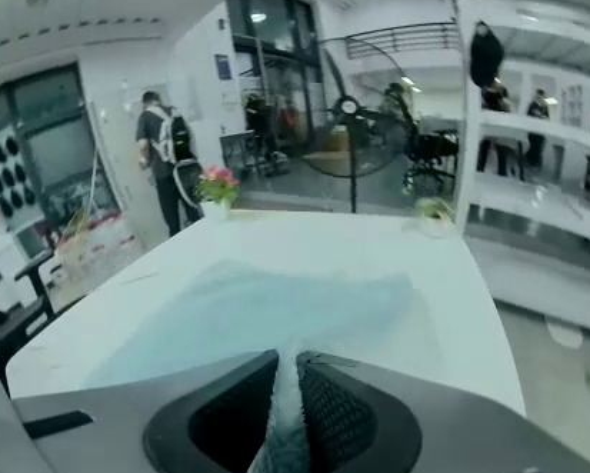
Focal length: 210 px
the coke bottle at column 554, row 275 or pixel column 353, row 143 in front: no coke bottle in view
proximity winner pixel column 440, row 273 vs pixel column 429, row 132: pixel column 440, row 273
